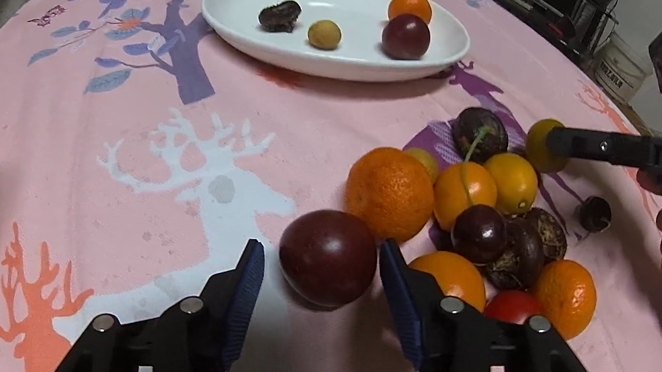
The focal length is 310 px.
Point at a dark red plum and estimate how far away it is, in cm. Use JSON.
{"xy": [328, 264], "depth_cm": 10.5}
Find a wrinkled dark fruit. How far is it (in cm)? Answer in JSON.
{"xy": [278, 16], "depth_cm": 23.6}
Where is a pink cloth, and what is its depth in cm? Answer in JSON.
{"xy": [126, 124], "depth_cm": 16.7}
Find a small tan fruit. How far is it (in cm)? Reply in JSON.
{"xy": [325, 34], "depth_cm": 22.4}
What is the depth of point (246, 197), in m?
0.150
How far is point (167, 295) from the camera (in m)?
0.113
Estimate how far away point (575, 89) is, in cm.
30.0
